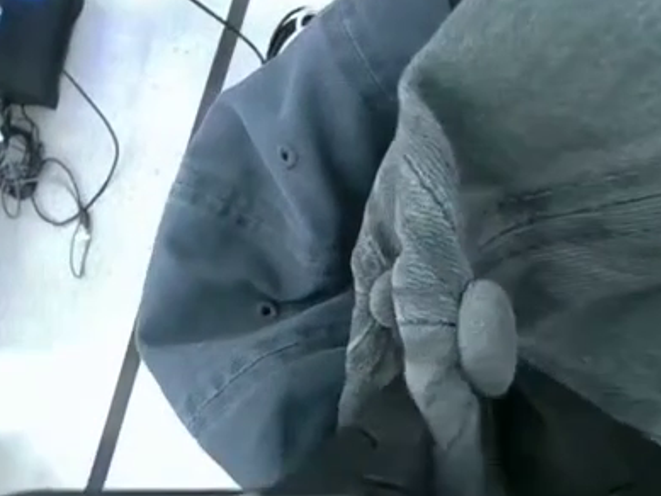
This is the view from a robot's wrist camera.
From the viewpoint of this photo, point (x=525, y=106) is 10 cm away.
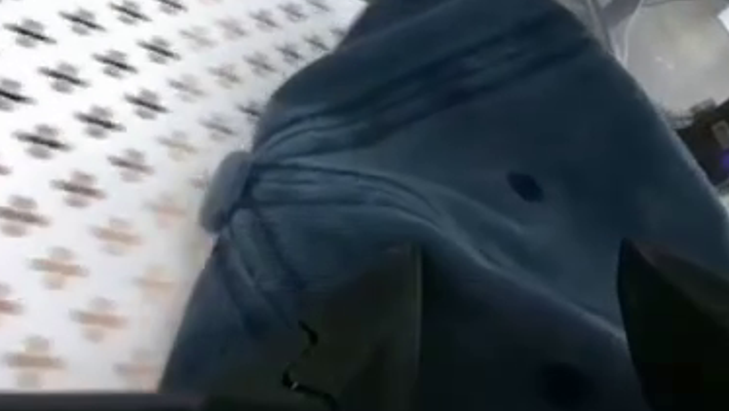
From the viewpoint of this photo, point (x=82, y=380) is 11 cm away.
